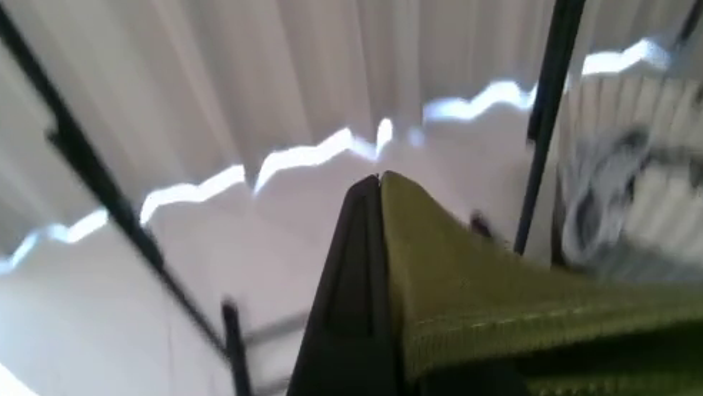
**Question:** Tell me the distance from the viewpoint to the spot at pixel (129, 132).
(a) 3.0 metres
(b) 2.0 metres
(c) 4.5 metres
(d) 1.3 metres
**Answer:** d

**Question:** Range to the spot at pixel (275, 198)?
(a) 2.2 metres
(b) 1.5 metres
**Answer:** b

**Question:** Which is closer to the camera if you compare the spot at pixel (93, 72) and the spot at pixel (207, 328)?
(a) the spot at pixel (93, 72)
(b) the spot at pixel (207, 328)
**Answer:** b

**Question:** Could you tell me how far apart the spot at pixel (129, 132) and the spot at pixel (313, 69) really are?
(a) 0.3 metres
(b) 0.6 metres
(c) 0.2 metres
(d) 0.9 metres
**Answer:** b

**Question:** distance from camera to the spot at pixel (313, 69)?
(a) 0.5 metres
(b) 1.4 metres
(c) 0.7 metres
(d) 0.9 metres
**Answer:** b

